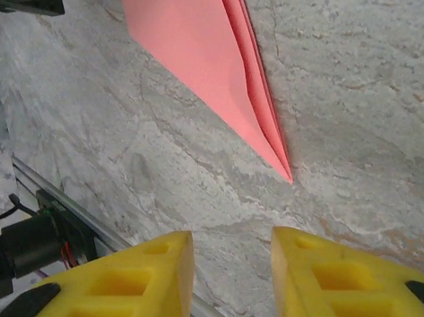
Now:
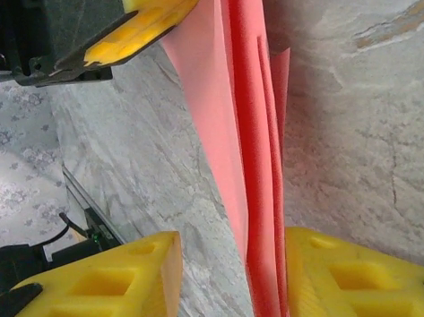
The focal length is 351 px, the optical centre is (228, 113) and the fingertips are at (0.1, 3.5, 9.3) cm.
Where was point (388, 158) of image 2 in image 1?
[271, 21]
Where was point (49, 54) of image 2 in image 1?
out of view
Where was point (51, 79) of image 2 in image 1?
out of view
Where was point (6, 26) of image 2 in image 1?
out of view
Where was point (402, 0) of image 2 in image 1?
out of view
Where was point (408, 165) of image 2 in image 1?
[283, 21]
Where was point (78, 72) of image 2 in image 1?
out of view
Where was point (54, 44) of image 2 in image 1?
out of view
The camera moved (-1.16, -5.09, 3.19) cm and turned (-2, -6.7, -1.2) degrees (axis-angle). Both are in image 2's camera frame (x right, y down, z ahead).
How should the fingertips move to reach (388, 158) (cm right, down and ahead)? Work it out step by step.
Match in image 1: (271, 21)
Lens distortion: small
Without the rotation = (271, 21) rotated by (2, 6.7, 1.2) degrees = (316, 7)
Shift in y = 7 - 158 = -151 px
Pixels from centre = 7 - 113 = -106 px
Depth = (focal length × move down - pixels from centre × move ahead) / shift = (351 × (-5.09) - (-106) × 3.19) / (-151) = (-1786.59 - (-338.14)) / (-151) = -1448.45 / (-151) = 9.6 cm
Right of the camera = (x - centre x) × depth / focal length = (388 - 228) × 9.6 / 351 = 4.4 cm
Down from the camera = (y - centre y) × depth / focal length = (158 - 113) × 9.6 / 351 = 1.2 cm
Offset = (right, down, depth) - fingertips = (4.4, 1.2, 9.6) - (0.1, 3.5, 9.3) = (4.3, -2.3, 0.3) cm
Is that point where the fingertips would close? no
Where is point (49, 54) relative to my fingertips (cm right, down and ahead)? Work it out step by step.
Match in image 1: out of view, so can't triangulate
Depth ≈ 13.4 cm
Right of the camera = (x - centre x) × depth / focal length = (49 - 228) × 13.4 / 351 = -6.8 cm
Down from the camera = (y - centre y) × depth / focal length = (54 - 113) × 13.4 / 351 = -2.3 cm
Offset = (right, down, depth) - fingertips = (-6.8, -2.3, 13.4) - (0.1, 3.5, 9.3) = (-6.9, -5.8, 4.1) cm
Is that point where the fingertips would close? no
